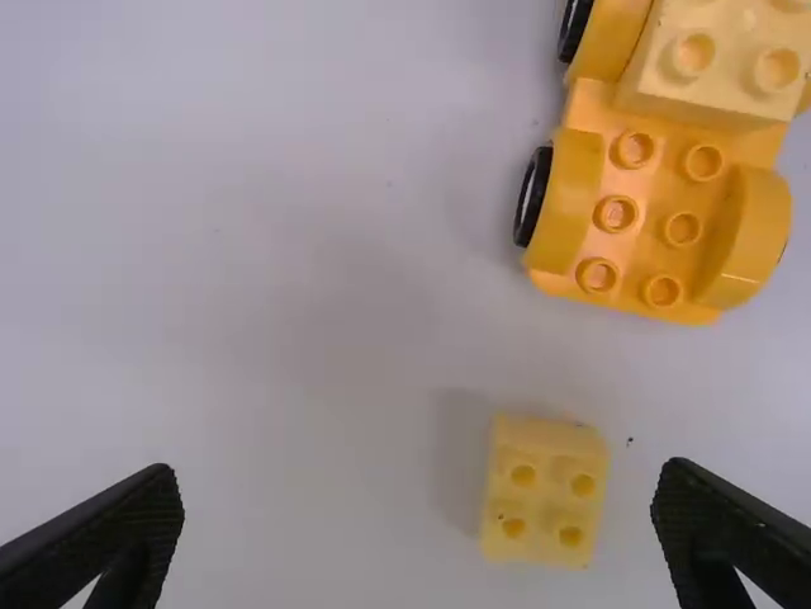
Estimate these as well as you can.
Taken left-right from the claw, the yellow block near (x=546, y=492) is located 3.6 cm to the right.
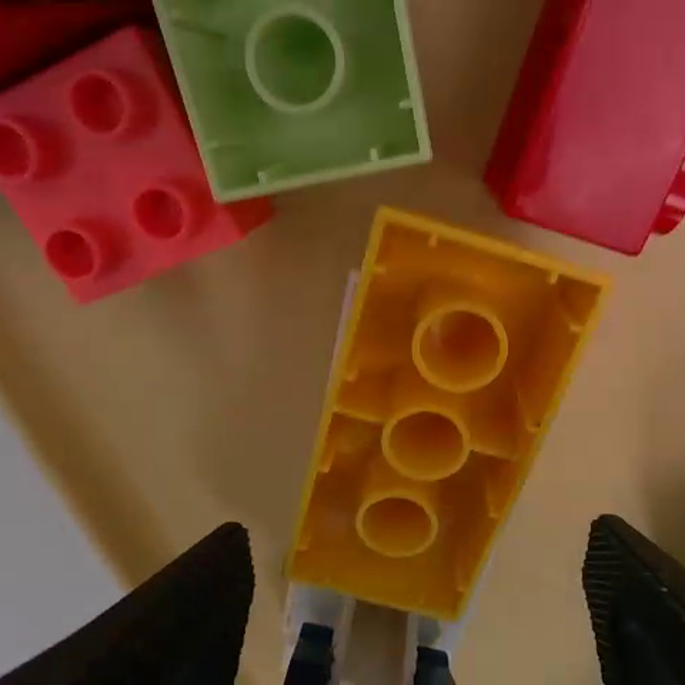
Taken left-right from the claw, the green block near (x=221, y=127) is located 2.9 cm to the left.
